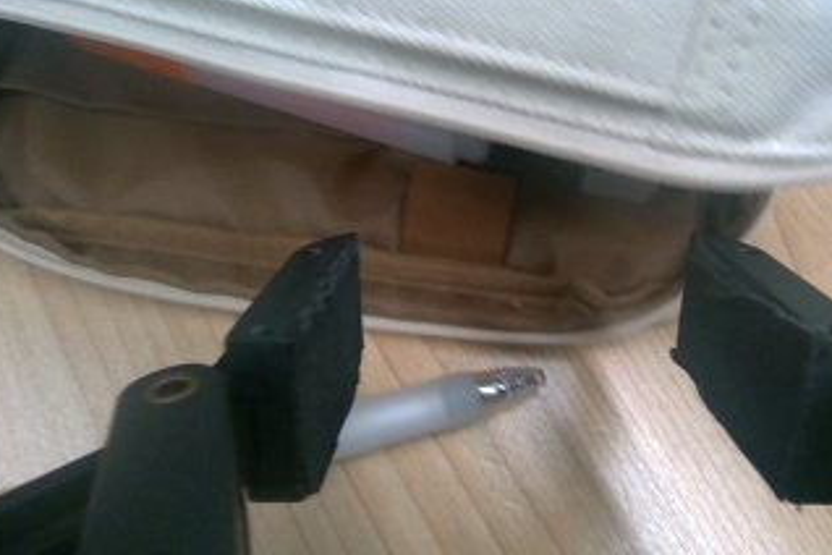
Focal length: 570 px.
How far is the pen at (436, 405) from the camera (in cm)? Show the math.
Real size ≈ 1.1 cm
Edge pixels: (430, 379), (443, 430)
Size in pixels = sqrt((443 - 430)^2 + (430 - 379)^2) = 53 px
Distance = focal length * real size / size in pixels = 570 * 1.1 / 53 = 11.8 cm
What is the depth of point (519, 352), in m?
0.14
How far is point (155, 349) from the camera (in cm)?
13.5
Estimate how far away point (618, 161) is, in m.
0.09
